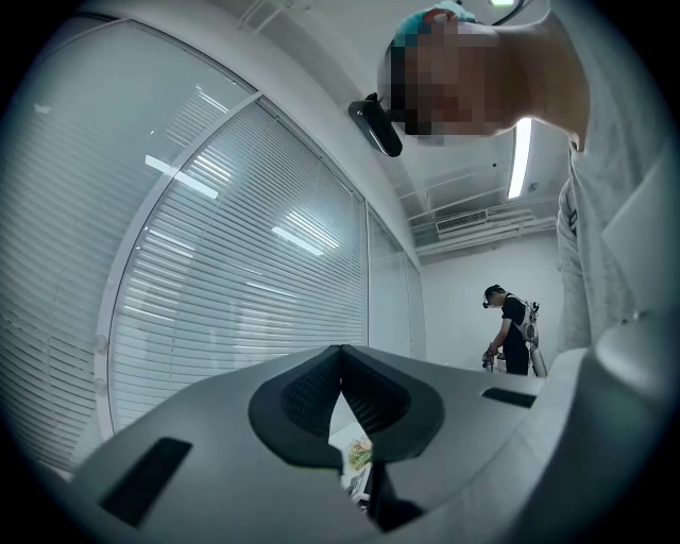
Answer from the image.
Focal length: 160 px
Depth to the spot at 449,294, please. Round it.
Answer: 2.6 m
which of the spot at 353,200 and the spot at 400,180 does the camera see from farther away
Answer: the spot at 400,180
i need the depth for the spot at 325,138
Round it.
Answer: 1.0 m
Pick the farther one: the spot at 301,257 or the spot at 456,260.
Answer: the spot at 456,260
How far away does the spot at 468,217 sit from the point where this was shot? Round it.
Answer: 2.2 m
